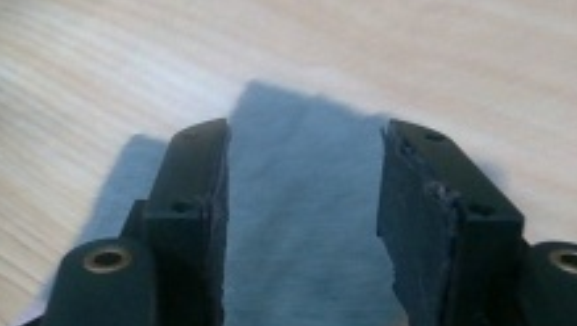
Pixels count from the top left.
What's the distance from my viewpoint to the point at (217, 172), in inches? Estimated at 3.5in.
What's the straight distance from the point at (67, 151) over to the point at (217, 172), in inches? About 5.3in.
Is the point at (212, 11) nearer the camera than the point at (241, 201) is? no
